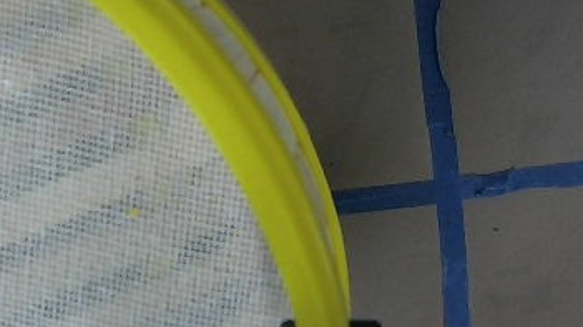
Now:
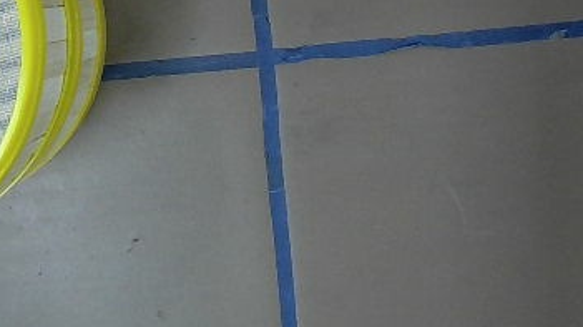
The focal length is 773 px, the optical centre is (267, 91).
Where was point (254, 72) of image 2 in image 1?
[430, 211]
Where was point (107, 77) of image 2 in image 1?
hidden
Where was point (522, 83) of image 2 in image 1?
out of view
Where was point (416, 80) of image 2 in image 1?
out of view
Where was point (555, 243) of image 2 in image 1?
out of view
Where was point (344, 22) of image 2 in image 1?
[575, 131]
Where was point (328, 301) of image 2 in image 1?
out of view
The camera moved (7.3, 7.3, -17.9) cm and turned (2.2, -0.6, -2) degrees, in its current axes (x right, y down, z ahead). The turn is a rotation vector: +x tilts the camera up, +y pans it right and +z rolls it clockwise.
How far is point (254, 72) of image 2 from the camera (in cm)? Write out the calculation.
Match in image 1: (430, 211)
Lens distortion: small
Corrected for the turn = (430, 211) rotated by (-2.2, 0.6, 2) degrees = (435, 248)
Disparity in x = 435 - 254 = 181 px
Pixels from centre = 435 - 267 = 168 px
Depth = (focal length * move right - pixels from centre * move ahead) / disparity = (773 * 7.3 - 168 * (-17.9)) / 181 = (5642.9 - (-3007.2)) / 181 = 8650.1 / 181 = 47.8 cm
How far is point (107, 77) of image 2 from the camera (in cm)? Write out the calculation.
Match in image 1: hidden, so can't triangulate
Depth ~ 48.3 cm
